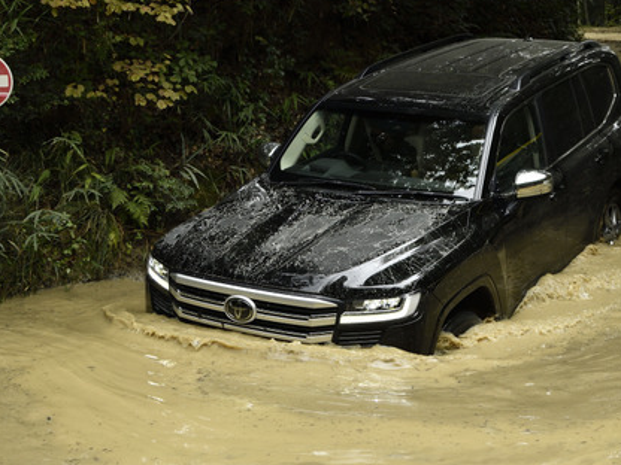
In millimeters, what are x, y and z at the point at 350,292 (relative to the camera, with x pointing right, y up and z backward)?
(210, -319, -4972)

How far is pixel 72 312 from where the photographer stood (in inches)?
282

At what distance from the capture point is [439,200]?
5.79 m

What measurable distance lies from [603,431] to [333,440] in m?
1.25

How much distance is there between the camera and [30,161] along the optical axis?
8.66 meters

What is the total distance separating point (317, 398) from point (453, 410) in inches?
26.9

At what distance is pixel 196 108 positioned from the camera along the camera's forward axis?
34.0 ft

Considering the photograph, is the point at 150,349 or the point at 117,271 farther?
the point at 117,271

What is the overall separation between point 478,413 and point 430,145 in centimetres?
210

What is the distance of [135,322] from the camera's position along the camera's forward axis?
5.79 metres

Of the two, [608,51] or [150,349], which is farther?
[608,51]

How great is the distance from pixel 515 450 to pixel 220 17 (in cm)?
782

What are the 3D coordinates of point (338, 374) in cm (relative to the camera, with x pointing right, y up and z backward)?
(14, -74, -491)

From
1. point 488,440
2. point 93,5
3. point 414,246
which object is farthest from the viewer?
point 93,5

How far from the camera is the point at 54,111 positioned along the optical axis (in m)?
9.13

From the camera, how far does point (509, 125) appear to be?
246 inches

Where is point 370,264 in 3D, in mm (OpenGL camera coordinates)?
(328, -174, -5093)

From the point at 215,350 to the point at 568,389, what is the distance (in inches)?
75.1

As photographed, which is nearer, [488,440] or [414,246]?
[488,440]

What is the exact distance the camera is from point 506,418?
4540 millimetres

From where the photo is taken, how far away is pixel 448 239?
17.7 feet

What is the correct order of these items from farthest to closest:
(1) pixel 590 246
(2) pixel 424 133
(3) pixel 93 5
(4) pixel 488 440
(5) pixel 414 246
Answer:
(3) pixel 93 5 > (1) pixel 590 246 > (2) pixel 424 133 > (5) pixel 414 246 > (4) pixel 488 440

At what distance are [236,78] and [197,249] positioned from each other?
584cm
